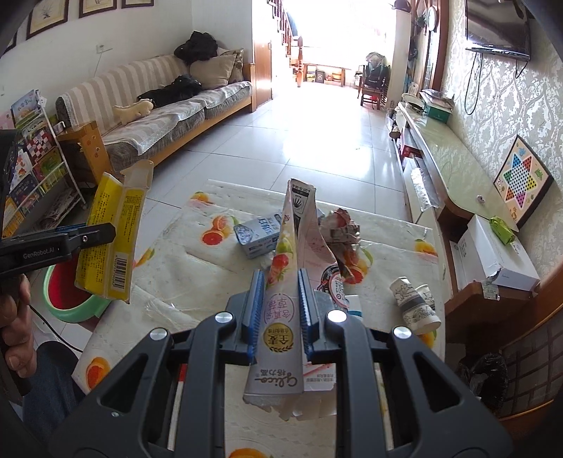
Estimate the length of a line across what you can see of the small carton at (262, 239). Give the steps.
Actual size ≈ 5.9 cm
Edge pixels: (256, 218), (267, 252)
Apparent size = sqrt((267 - 256)^2 + (252 - 218)^2) = 36 px
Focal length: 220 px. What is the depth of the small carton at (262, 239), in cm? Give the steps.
Distance = focal length * actual size / apparent size = 220 * 5.9 / 36 = 36.1 cm
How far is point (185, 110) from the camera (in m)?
1.253
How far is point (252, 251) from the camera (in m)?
0.336
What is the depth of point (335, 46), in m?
3.243
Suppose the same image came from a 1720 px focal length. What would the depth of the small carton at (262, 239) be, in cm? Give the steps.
Distance = focal length * actual size / apparent size = 1720 * 5.9 / 36 = 281.9 cm
